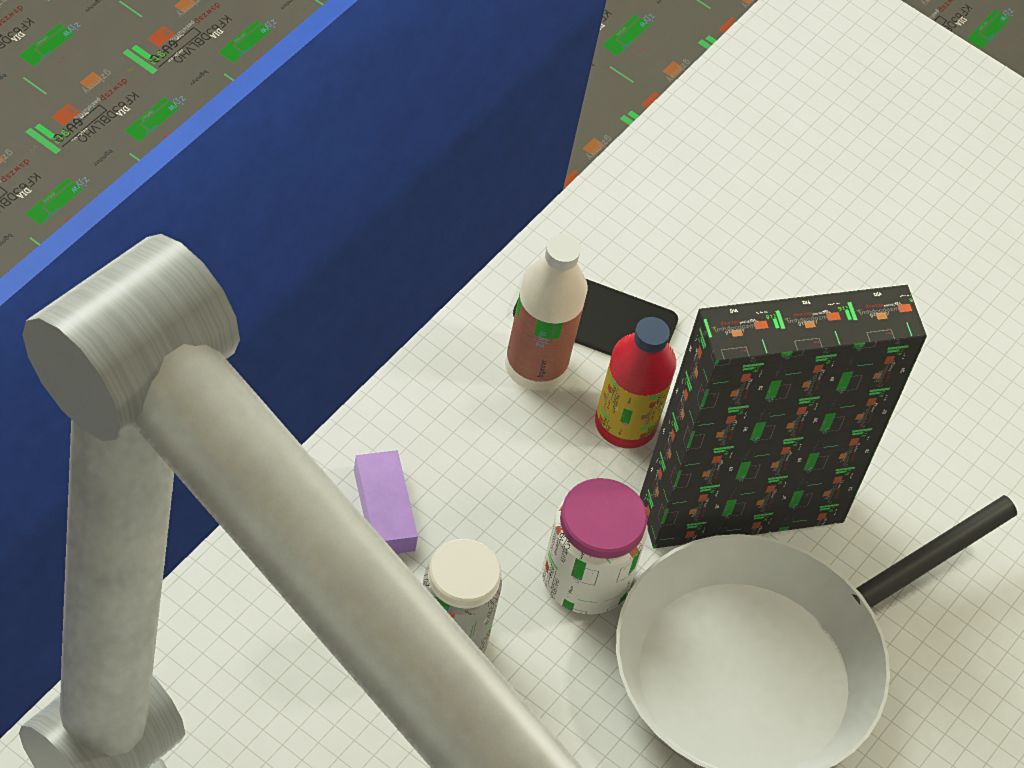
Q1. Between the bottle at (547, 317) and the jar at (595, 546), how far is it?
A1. 0.23 m.

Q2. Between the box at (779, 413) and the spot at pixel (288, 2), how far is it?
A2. 1.85 m.

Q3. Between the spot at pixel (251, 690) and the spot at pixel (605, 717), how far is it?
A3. 0.30 m.

